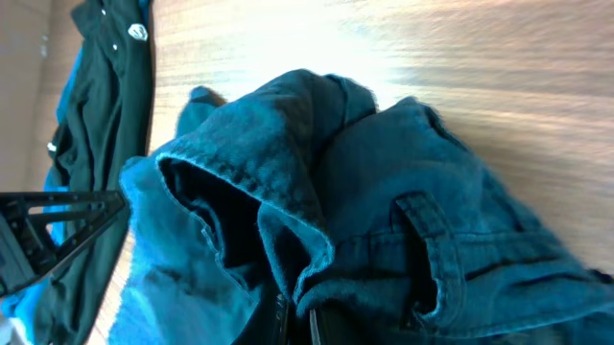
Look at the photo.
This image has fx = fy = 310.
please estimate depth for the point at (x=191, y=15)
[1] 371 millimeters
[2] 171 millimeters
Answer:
1
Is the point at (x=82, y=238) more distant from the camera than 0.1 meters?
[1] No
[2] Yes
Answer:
2
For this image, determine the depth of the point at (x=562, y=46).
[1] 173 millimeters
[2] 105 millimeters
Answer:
1
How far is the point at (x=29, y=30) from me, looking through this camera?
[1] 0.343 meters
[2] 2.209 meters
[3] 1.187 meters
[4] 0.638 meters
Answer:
4
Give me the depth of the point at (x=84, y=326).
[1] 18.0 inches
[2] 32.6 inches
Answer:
1
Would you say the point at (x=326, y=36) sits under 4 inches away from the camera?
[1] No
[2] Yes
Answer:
1
